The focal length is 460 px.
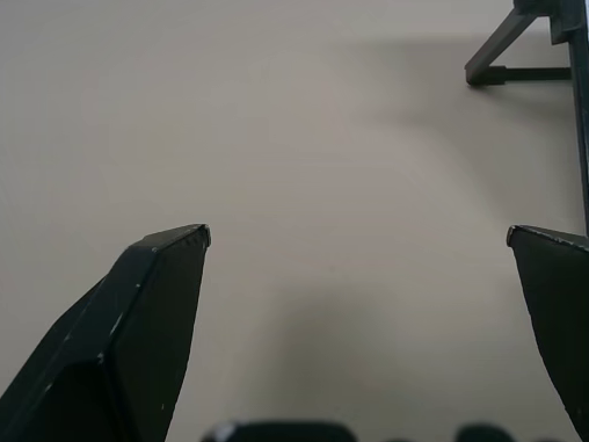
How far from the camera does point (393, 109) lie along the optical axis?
244mm

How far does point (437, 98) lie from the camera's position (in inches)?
9.69

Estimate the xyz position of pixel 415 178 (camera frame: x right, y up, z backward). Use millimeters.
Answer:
(55, 19, -204)

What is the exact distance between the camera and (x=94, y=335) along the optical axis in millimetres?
63

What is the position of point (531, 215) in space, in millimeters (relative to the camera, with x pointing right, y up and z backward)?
(98, 2, -183)

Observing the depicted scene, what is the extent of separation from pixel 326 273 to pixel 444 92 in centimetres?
14.5

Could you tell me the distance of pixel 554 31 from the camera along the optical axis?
163 millimetres

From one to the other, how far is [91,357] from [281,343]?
80 millimetres

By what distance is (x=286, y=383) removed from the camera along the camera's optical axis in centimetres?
12.6

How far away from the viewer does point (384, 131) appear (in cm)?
23.1

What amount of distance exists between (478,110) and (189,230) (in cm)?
19.1

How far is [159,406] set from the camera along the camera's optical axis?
0.244 feet

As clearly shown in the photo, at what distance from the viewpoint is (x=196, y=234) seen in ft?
0.311

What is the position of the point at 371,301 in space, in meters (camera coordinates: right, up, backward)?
(0.025, -0.026, -0.149)

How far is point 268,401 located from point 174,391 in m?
0.047

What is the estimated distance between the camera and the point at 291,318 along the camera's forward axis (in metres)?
0.143

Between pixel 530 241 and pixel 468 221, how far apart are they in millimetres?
94

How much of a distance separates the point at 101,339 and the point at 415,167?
0.566 ft
